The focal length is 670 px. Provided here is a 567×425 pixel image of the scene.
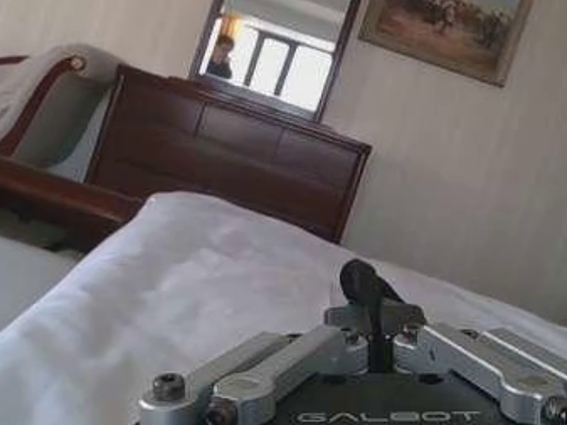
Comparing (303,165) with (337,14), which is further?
(337,14)

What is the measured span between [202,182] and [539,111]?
5.911ft

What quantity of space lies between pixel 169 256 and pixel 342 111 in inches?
99.55

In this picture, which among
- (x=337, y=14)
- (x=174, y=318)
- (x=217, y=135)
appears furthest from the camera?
(x=337, y=14)

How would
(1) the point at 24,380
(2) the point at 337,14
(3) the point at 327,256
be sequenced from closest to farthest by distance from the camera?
(1) the point at 24,380 → (3) the point at 327,256 → (2) the point at 337,14

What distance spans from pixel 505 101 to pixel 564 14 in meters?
0.557

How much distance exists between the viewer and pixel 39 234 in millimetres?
3126

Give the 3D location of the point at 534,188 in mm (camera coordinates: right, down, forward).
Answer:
(1335, -124, 3438)

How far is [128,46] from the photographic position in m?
3.349

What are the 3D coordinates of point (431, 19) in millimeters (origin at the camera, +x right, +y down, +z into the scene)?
(765, -998, 3316)

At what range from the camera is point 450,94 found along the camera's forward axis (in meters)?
3.378

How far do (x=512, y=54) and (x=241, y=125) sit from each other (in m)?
1.504

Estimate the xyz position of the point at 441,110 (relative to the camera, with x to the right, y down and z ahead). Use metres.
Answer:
(0.828, -0.536, 3.388)

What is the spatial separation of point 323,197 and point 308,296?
206.1 centimetres

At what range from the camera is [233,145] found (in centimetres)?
293.5

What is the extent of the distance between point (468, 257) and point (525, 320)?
2173 mm

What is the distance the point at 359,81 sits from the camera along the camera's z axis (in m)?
3.371

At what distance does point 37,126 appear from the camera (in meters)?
2.746

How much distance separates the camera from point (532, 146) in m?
3.410

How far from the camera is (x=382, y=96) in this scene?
133.08 inches

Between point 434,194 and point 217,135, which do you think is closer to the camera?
point 217,135

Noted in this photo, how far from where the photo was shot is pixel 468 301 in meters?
1.291

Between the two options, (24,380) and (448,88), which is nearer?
(24,380)
